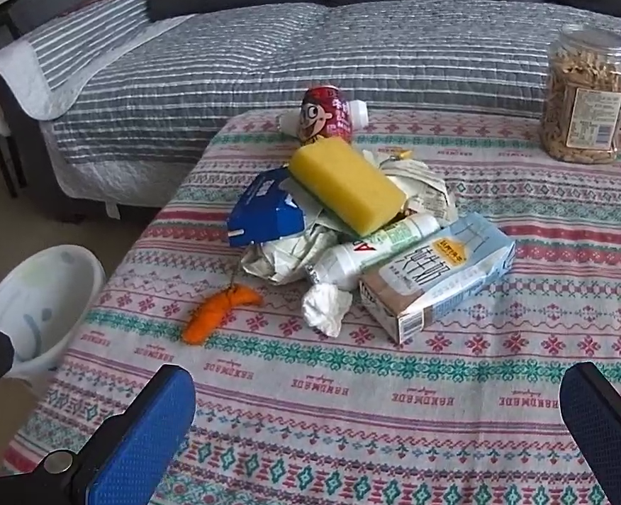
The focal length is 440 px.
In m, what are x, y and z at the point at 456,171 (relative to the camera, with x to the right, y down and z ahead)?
(0.159, -0.089, 0.455)

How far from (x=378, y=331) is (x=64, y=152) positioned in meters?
0.868

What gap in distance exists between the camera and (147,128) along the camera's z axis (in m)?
0.752

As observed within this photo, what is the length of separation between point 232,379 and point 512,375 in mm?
198

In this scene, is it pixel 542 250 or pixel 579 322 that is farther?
pixel 542 250

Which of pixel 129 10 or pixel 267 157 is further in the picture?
pixel 129 10

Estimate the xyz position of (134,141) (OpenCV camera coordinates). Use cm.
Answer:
(-34.8, -20.9, 78.4)

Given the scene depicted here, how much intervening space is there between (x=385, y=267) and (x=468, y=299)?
0.240ft

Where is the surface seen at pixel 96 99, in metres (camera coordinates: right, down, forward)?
(-0.441, -0.298, 0.770)

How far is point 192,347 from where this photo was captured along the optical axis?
1.111 ft

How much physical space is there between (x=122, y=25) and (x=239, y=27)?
1.426ft

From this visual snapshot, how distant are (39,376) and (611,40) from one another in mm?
703

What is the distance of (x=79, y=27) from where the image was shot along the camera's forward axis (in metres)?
0.897

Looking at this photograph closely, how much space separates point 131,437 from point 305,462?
0.645 feet

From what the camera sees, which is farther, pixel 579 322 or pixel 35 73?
pixel 35 73

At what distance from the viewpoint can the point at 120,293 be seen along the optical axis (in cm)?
39.9

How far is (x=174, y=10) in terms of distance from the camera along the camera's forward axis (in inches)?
42.88

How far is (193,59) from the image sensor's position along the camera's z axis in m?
0.733

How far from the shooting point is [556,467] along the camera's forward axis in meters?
0.210

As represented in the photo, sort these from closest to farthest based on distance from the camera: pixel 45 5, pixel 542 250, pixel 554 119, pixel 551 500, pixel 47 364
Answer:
pixel 551 500, pixel 542 250, pixel 47 364, pixel 554 119, pixel 45 5

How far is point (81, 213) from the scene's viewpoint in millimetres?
1050

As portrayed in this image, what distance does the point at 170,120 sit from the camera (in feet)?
2.372

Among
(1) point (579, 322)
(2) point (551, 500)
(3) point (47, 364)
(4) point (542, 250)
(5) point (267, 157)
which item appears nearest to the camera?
(2) point (551, 500)
